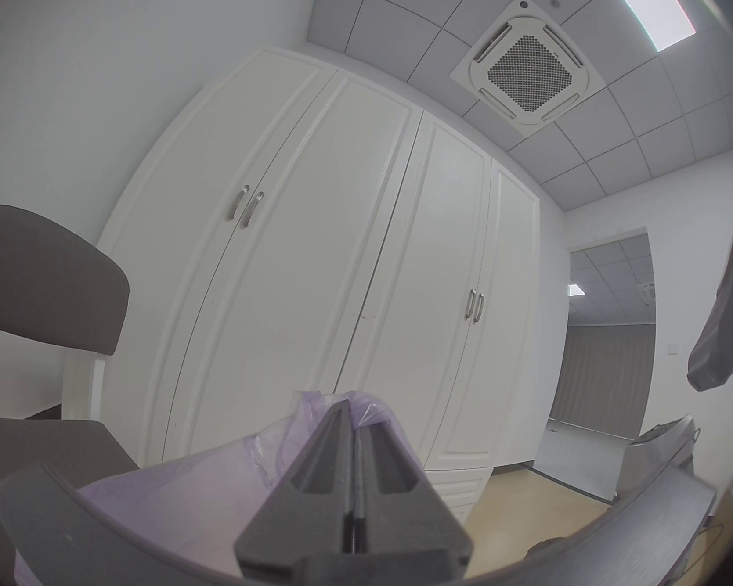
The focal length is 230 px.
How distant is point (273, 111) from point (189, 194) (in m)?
0.394

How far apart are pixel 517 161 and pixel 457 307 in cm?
221.0

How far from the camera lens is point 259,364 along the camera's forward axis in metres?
0.522

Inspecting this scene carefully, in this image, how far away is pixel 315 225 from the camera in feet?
1.980

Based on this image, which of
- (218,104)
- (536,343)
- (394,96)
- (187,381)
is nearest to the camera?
(187,381)

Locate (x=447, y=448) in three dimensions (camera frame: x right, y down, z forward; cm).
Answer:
(29.8, 55.6, 69.9)

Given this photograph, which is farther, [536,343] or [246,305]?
[536,343]

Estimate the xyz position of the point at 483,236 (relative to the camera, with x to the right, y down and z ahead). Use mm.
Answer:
(461, -220, 827)

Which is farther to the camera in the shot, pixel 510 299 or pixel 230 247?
pixel 510 299

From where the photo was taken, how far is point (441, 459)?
68.6cm

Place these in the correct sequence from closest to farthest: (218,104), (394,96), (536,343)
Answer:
(218,104), (394,96), (536,343)

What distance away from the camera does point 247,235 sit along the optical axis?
53.6cm

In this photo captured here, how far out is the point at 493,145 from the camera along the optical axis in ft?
5.940

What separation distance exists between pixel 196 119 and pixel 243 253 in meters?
0.514

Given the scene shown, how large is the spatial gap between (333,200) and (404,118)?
0.515 meters

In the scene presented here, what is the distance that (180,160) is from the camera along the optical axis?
1.557ft

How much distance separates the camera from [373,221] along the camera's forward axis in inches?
26.17

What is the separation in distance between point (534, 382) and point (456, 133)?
6.602ft

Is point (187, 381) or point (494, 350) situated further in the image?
point (494, 350)

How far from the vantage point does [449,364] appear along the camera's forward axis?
72.0cm

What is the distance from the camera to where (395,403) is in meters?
0.639

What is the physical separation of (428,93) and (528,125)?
92.9cm

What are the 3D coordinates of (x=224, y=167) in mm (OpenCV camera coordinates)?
(-402, -362, 523)
